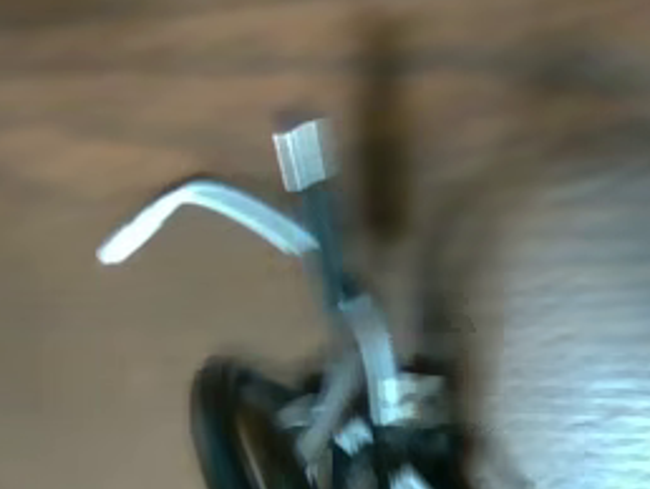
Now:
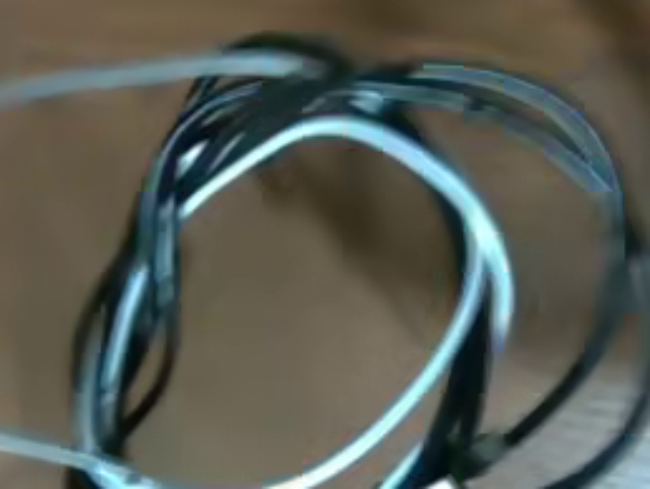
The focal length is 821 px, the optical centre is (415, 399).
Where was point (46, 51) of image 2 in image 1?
out of view
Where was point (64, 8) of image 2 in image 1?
out of view
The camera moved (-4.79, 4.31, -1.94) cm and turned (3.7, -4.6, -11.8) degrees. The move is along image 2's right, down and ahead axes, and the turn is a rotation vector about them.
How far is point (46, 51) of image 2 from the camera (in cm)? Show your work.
Same point in image 1: out of view, so can't triangulate
Depth ≈ 37.4 cm
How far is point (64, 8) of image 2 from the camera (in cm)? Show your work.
Same point in image 1: out of view, so can't triangulate
Depth ≈ 35.9 cm
